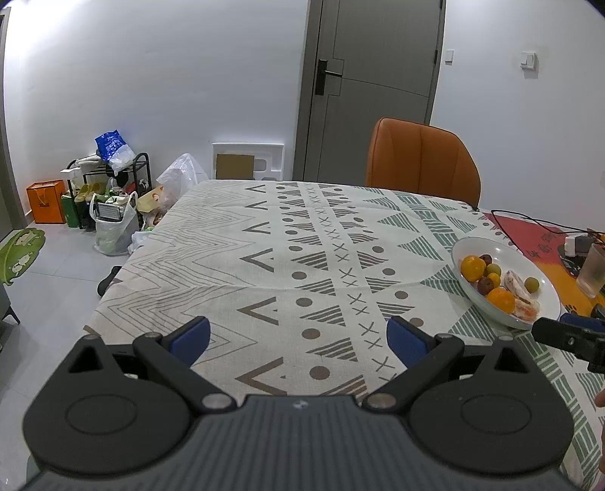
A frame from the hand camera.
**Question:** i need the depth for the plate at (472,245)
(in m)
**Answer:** 0.39 m

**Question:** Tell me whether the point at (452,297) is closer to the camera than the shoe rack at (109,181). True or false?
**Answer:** true

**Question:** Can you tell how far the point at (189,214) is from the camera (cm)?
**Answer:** 44 cm

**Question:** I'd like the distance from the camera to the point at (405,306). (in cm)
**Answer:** 31 cm

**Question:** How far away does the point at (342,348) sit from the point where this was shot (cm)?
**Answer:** 26 cm

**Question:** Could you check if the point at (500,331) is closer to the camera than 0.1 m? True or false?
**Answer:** false

